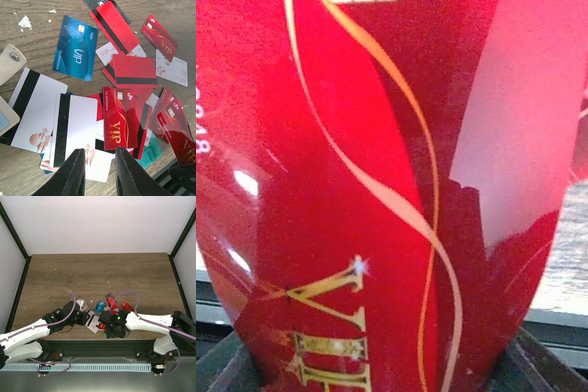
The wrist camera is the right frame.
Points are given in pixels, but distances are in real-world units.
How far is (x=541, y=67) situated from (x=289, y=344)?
0.173 feet

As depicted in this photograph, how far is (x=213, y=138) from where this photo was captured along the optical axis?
0.167 feet

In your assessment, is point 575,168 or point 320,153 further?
point 575,168

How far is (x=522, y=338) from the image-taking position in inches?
3.08

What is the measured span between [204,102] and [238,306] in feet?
0.105

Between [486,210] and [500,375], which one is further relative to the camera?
[500,375]

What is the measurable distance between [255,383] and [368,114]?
0.181ft

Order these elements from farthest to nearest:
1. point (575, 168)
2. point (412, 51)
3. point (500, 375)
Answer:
point (575, 168)
point (500, 375)
point (412, 51)

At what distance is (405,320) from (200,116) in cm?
3.9

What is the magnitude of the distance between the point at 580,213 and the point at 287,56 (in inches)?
3.45

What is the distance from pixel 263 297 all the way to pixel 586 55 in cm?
5.3

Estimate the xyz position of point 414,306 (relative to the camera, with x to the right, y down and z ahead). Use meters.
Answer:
(0.003, 0.016, 0.061)

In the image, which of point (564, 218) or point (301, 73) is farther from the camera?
point (564, 218)

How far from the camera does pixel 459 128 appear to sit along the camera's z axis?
0.167 ft

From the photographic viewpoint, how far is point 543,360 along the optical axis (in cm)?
7.1

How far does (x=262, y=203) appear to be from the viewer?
54 millimetres

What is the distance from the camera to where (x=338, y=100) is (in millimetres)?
48

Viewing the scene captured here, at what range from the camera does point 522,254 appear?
0.063m

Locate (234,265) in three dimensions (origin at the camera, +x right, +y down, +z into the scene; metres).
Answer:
(-0.022, 0.010, 0.060)

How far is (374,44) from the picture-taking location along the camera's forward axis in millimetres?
46

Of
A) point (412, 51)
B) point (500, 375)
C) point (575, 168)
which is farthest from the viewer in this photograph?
point (575, 168)

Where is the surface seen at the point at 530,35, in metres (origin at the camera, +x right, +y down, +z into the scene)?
(0.016, -0.018, 0.048)

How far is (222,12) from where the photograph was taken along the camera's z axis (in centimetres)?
4.5
